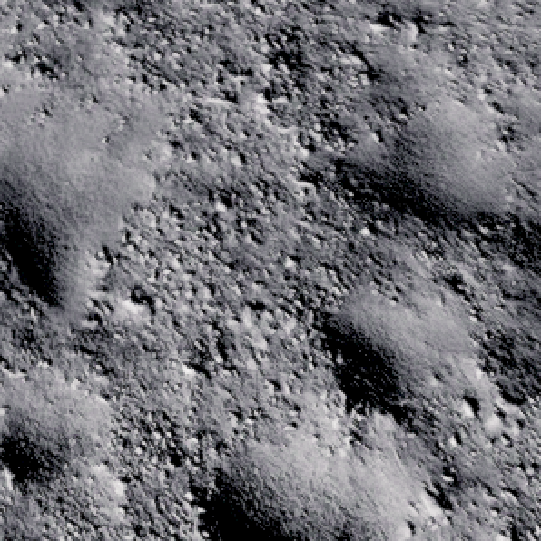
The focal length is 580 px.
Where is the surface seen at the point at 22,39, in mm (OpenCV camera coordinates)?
(-1990, -1876, 4745)

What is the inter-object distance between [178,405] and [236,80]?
7.75 ft

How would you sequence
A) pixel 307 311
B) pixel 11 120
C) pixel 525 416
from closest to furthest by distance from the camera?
1. pixel 525 416
2. pixel 307 311
3. pixel 11 120

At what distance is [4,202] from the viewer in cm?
418

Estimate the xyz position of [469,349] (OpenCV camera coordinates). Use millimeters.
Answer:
(1130, 444, 3245)

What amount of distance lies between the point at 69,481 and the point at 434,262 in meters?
2.47

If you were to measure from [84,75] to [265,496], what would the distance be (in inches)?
132

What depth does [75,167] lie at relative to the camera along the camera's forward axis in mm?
4191

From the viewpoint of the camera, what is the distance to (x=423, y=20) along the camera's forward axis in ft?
13.8

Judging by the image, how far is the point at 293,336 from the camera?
3.44 m

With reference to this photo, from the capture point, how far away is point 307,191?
150 inches

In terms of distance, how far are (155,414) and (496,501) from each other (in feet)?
6.26

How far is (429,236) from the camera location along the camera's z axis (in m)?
3.56

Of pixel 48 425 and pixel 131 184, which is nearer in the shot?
pixel 48 425

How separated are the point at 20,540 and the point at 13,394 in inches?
32.3

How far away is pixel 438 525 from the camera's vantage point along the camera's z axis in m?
2.92

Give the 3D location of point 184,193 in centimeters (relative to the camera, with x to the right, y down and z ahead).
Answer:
(-58, -53, 396)

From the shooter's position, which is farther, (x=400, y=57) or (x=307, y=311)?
(x=400, y=57)

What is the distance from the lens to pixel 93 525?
129 inches

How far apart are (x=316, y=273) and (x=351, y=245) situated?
0.28 meters

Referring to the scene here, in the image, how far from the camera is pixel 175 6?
465 centimetres

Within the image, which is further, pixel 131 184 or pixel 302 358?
pixel 131 184

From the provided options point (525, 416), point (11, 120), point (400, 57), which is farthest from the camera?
point (11, 120)
